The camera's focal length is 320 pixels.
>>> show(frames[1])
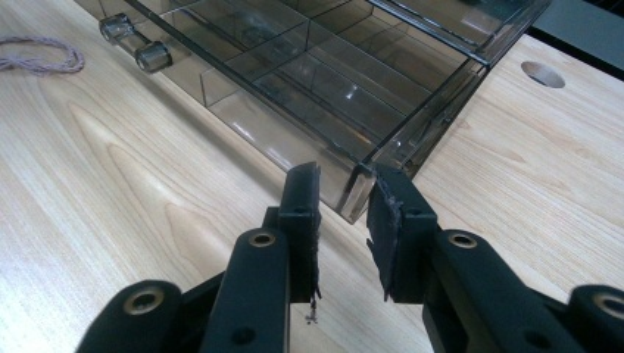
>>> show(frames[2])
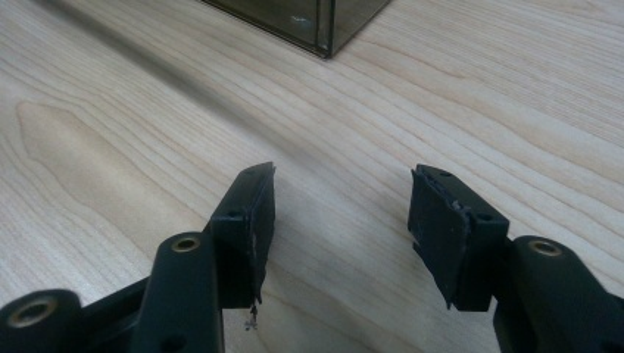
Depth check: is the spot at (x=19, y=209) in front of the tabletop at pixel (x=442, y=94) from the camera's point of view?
yes
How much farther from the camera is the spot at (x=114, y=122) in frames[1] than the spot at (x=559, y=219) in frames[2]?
9.6 cm
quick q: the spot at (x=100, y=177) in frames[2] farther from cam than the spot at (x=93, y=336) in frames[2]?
yes
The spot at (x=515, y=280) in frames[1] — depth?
about 5.9 cm
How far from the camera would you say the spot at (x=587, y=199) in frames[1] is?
about 24.6 cm
